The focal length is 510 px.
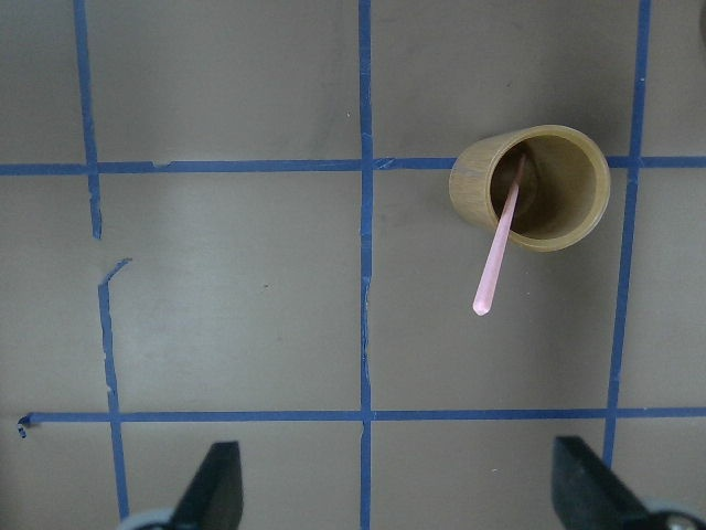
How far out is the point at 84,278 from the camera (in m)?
0.475

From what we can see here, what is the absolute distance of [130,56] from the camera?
0.440 metres

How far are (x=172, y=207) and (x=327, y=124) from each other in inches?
6.20

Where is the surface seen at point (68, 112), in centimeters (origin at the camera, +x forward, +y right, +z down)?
(44.8, -25.1, -13.4)

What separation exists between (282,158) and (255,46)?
9.6 cm

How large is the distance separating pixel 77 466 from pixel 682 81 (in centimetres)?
67.0

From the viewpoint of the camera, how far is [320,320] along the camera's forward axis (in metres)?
0.482

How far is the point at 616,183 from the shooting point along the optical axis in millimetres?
459

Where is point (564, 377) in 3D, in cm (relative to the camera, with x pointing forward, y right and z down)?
(49.1, 20.0, 10.7)

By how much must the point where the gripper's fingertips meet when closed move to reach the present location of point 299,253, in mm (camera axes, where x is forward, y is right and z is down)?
(310, -63, -68)

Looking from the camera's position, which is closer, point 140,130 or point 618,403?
point 140,130

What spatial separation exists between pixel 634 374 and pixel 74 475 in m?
0.559

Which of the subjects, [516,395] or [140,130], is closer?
[140,130]

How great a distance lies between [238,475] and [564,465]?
8.9 cm

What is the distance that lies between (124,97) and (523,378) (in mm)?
445

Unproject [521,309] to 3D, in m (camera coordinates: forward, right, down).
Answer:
(0.480, 0.155, 0.042)

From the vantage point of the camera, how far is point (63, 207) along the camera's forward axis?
18.24 inches

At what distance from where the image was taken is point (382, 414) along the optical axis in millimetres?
498

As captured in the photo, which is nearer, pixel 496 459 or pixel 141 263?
pixel 141 263

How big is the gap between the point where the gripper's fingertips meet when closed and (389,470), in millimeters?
379

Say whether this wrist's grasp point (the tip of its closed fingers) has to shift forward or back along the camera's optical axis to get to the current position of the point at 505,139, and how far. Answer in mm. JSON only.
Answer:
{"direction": "forward", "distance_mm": 186}

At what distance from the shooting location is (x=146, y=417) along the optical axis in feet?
1.639

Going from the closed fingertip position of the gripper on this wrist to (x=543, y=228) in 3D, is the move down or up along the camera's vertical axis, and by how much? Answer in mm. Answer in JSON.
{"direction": "up", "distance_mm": 86}

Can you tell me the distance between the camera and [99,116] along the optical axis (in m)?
0.449

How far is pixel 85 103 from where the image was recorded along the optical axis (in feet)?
1.467
